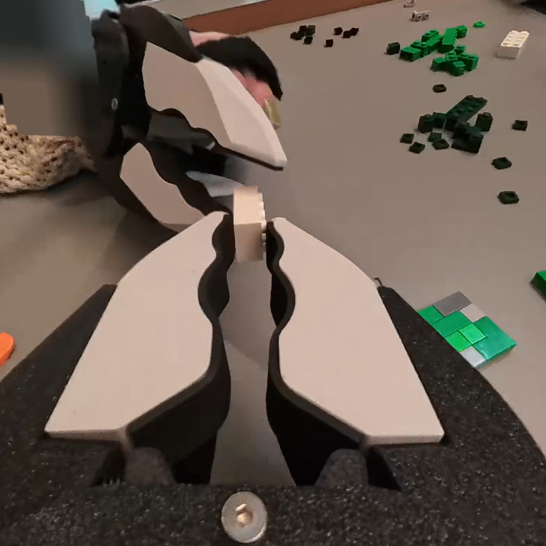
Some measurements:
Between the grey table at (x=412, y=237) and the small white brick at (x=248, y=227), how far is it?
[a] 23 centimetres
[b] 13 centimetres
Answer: [b] 13 centimetres
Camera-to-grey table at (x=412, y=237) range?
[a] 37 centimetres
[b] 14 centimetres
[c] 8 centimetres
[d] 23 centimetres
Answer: [d] 23 centimetres
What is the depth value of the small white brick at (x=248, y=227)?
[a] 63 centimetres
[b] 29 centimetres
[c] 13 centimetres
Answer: [c] 13 centimetres
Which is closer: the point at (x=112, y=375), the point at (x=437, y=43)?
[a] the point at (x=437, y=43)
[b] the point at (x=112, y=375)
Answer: [b] the point at (x=112, y=375)
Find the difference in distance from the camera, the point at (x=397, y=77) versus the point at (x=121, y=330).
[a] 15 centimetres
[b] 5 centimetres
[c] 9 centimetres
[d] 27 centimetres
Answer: [d] 27 centimetres
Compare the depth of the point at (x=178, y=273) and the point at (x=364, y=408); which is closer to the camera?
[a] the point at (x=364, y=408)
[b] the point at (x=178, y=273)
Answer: [a] the point at (x=364, y=408)
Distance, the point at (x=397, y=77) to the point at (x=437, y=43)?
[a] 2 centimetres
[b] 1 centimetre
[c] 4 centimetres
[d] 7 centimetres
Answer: [d] 7 centimetres
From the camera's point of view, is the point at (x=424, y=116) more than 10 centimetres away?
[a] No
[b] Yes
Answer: [b] Yes
